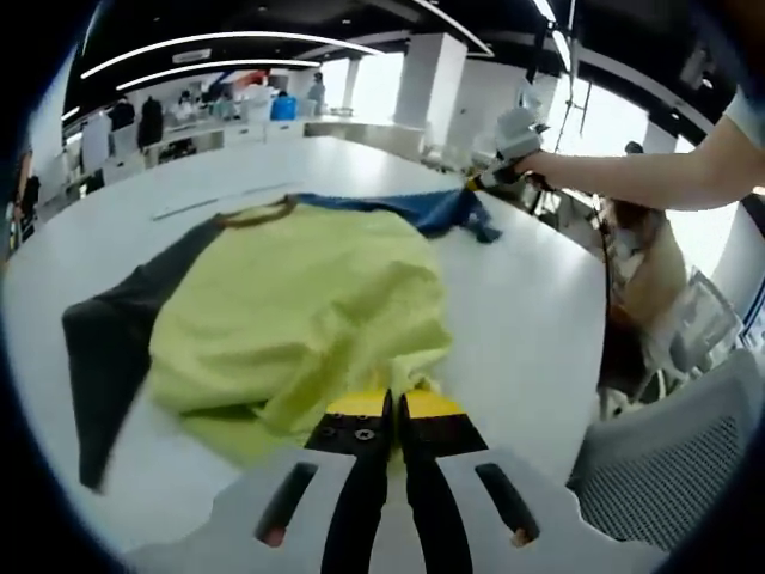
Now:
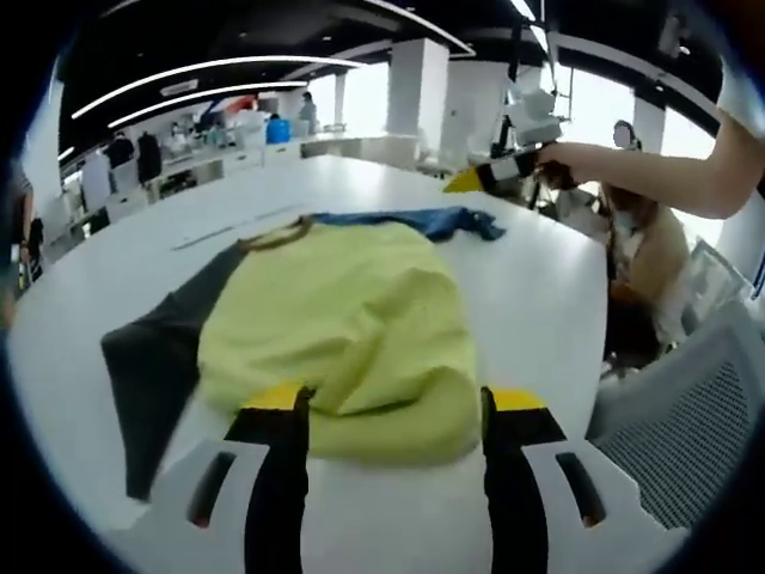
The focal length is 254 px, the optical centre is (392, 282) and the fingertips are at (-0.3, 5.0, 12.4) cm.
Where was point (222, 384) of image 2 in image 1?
[169, 380]
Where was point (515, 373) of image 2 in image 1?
[496, 389]
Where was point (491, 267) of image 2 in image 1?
[484, 270]
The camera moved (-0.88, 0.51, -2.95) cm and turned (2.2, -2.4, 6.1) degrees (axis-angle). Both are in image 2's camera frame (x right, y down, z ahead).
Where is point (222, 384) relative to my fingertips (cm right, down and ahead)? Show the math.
In image 1: (169, 380)
Lens distortion: too large to triangulate
Depth by eye ≈ 15.7 cm
Right of the camera ≈ -13.5 cm
Down from the camera ≈ 8.1 cm
Offset = (right, down, depth) - fingertips = (-13.5, 8.1, 15.7) - (-0.3, 5.0, 12.4) = (-13.2, 3.1, 3.3) cm
Would closing now pinch that exact spot? no
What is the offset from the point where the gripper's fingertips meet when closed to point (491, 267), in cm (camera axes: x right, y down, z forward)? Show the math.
In image 1: (484, 270)
Lens distortion: small
Without the rotation = (484, 270) rotated by (-2.2, 2.4, -6.1) degrees = (495, 269)
Parallax in x = 495 - 491 = 4 px, too small to triangulate
Depth by eye ≈ 32.8 cm
Right of the camera ≈ 13.6 cm
Down from the camera ≈ -2.1 cm
Offset = (right, down, depth) - fingertips = (13.6, -2.1, 32.8) - (-0.3, 5.0, 12.4) = (13.9, -7.1, 20.4) cm
Would closing now pinch that exact spot? no
